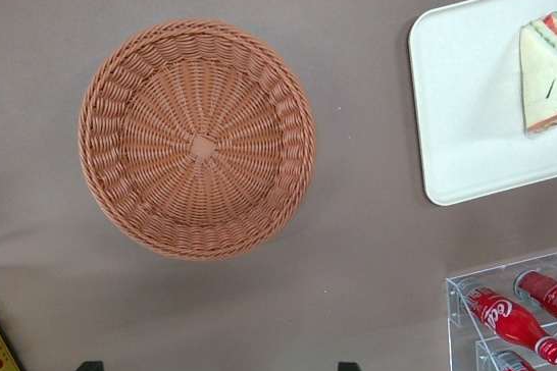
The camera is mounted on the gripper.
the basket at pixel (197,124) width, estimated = 28.8 centimeters
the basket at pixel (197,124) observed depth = 52.0 centimeters
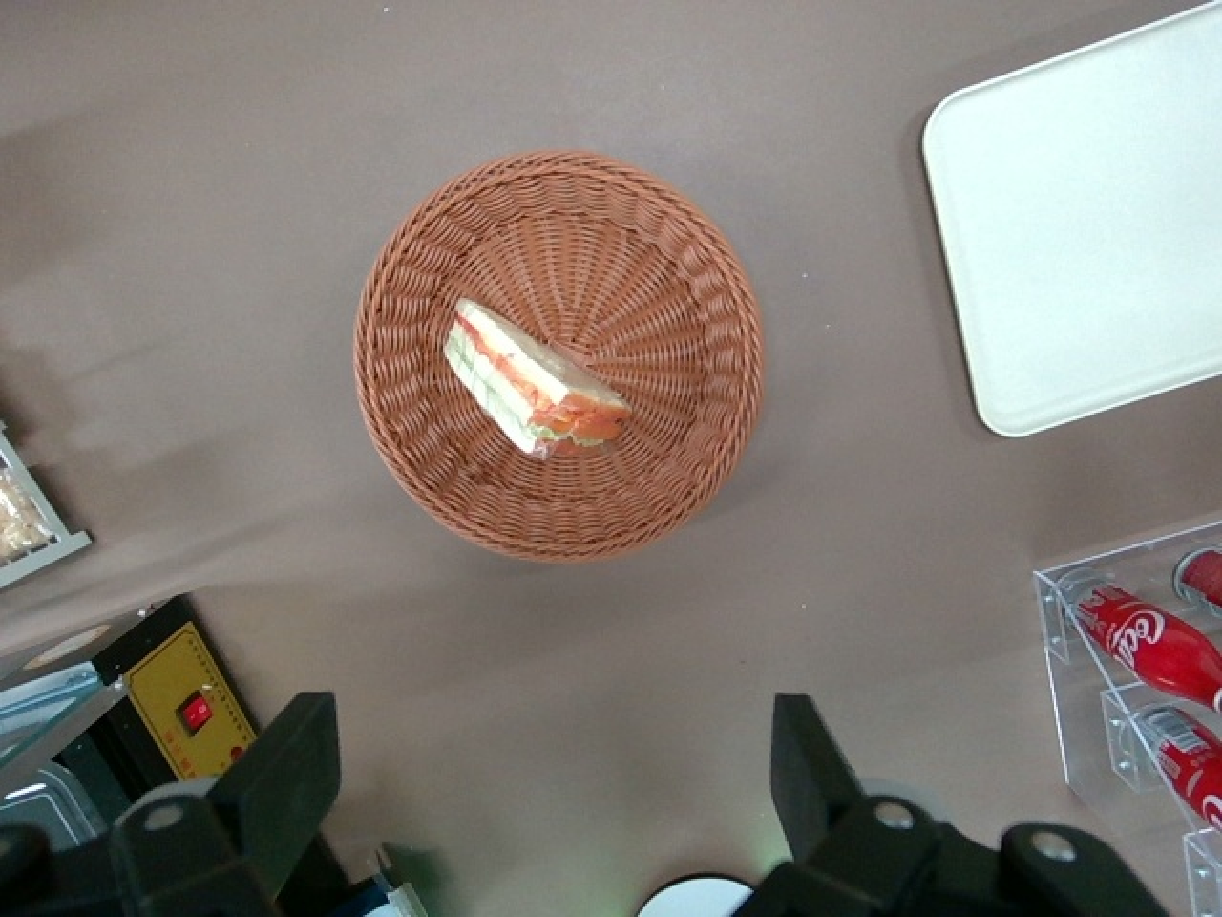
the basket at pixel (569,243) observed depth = 54.7 centimeters
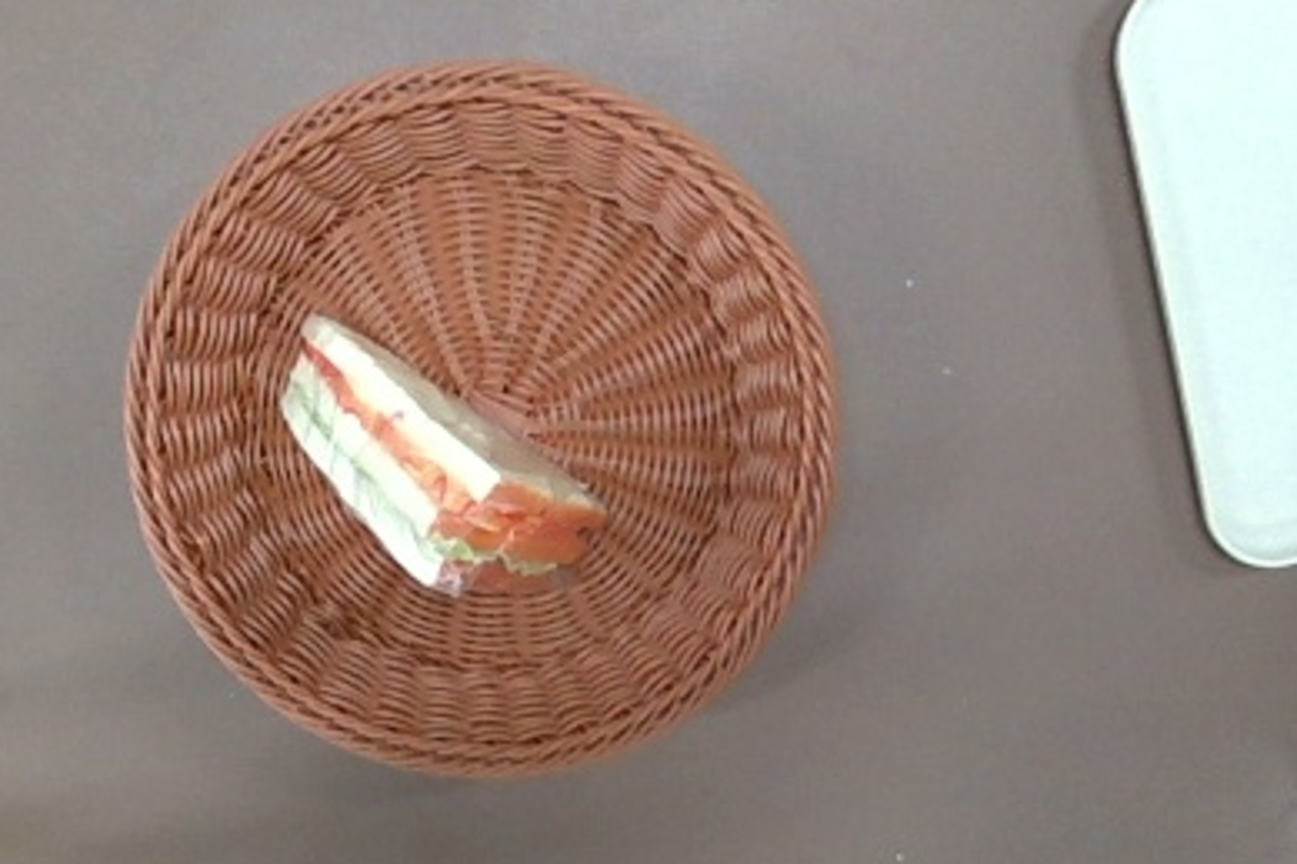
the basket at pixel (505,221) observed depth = 55.0 centimeters
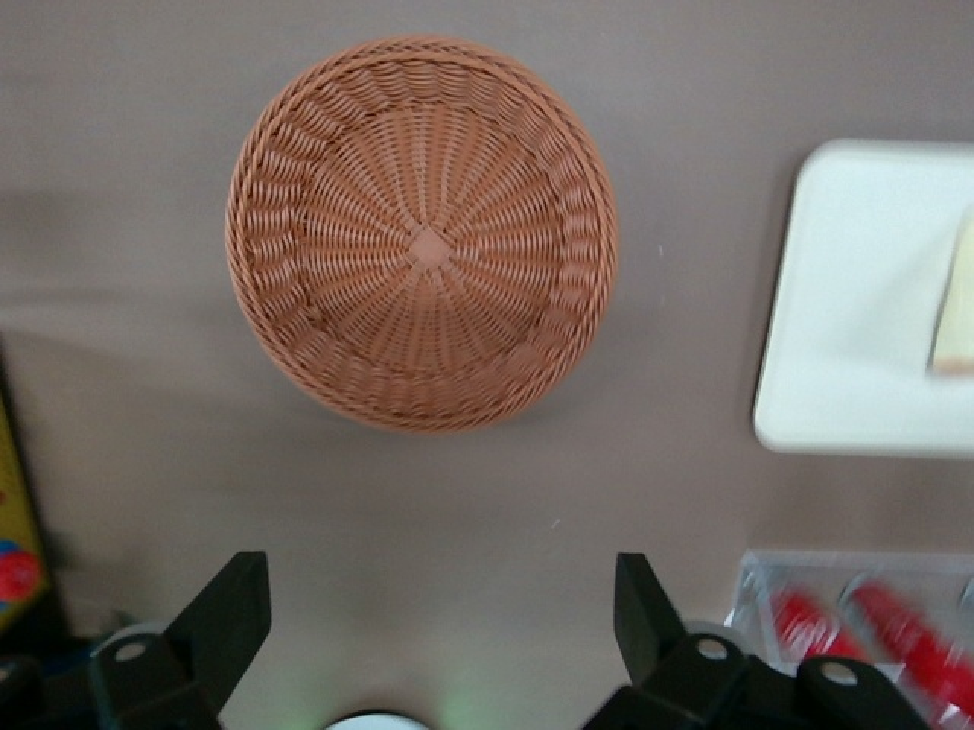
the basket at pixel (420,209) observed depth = 47.0 centimeters
